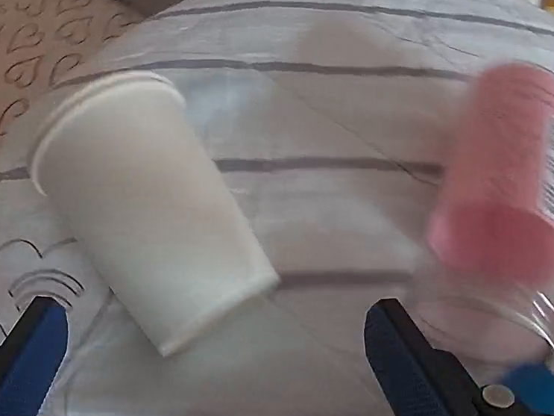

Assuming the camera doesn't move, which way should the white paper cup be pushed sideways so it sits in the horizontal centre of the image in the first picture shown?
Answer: Right.
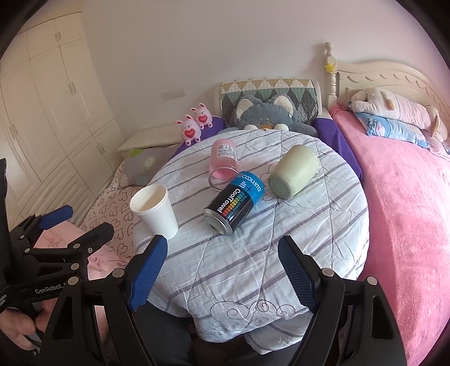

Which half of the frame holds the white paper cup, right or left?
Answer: Left.
